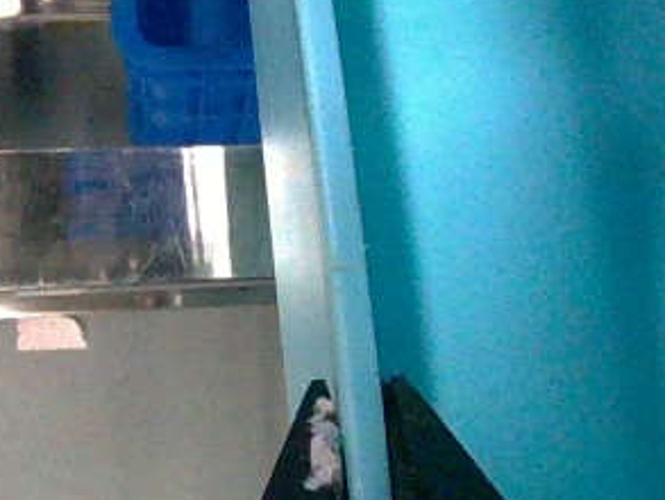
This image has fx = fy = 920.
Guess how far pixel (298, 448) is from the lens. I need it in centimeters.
8.2 cm
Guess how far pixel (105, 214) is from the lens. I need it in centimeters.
22.5 cm
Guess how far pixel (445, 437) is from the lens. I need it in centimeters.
8.5 cm
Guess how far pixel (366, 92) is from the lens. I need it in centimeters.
19.5 cm
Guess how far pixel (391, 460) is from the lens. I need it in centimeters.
8.8 cm
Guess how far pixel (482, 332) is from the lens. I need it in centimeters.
19.2 cm
